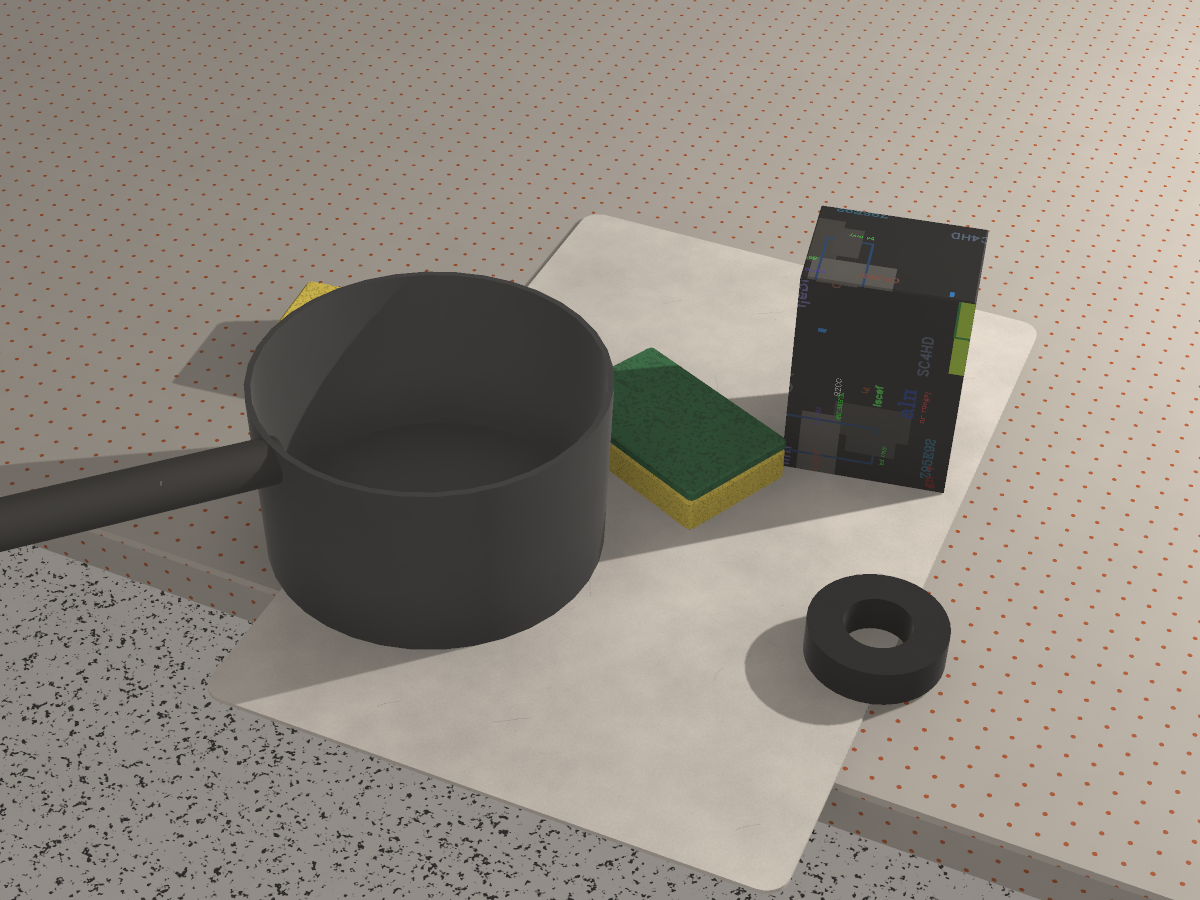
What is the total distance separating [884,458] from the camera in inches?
40.02

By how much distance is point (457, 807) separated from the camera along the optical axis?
188.6cm

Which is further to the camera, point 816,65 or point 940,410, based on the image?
point 816,65

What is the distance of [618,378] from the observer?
104.8cm

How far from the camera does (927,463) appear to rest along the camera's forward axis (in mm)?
1012

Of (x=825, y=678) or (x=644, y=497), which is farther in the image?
(x=644, y=497)

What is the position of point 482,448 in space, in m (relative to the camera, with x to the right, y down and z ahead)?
(-0.060, -0.001, 1.036)

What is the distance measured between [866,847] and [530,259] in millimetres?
878

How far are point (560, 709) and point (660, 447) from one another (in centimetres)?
16.3

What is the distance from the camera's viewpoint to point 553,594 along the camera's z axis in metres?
0.940

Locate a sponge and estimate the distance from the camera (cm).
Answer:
(686, 441), 100.9 cm

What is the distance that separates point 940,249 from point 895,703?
0.739 ft

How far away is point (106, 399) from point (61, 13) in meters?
0.444

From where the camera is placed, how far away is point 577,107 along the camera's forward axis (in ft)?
4.317

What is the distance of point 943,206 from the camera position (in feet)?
4.046

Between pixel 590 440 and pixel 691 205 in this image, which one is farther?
pixel 691 205

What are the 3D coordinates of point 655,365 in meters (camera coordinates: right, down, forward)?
(0.029, -0.044, 1.057)

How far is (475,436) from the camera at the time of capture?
1043 millimetres
